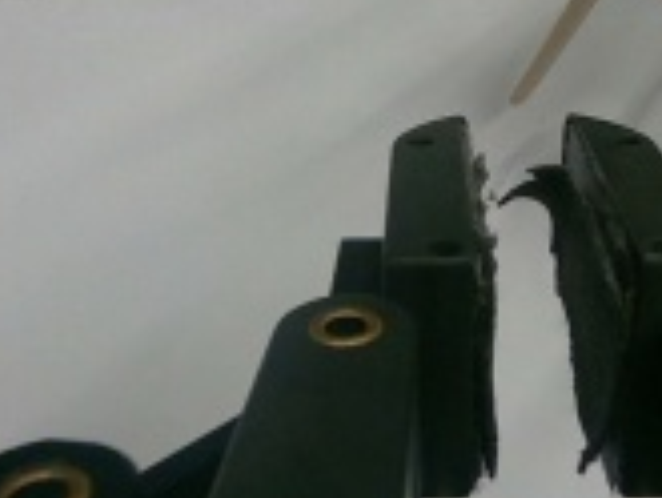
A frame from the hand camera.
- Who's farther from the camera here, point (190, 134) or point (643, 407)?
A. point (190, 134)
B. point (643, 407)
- A
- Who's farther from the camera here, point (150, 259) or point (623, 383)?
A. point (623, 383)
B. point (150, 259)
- B
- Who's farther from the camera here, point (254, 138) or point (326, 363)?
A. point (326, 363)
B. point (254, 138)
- B
